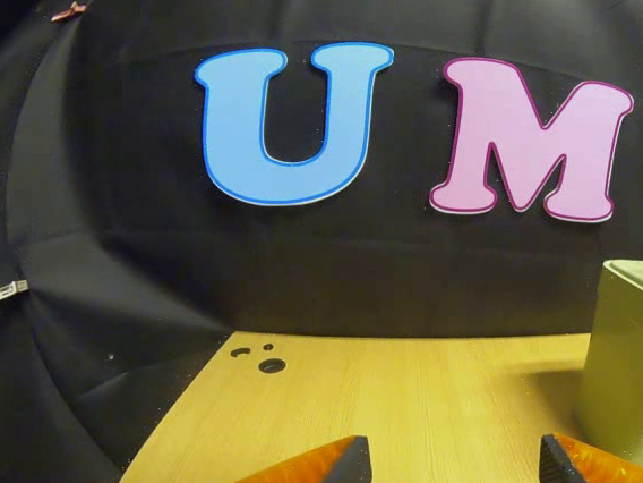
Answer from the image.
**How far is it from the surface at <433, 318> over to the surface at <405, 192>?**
288 mm

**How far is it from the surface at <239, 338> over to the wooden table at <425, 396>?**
447 mm

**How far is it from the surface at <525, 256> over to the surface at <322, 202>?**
386 mm

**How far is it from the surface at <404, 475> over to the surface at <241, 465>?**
224 mm

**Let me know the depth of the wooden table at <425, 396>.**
530 mm

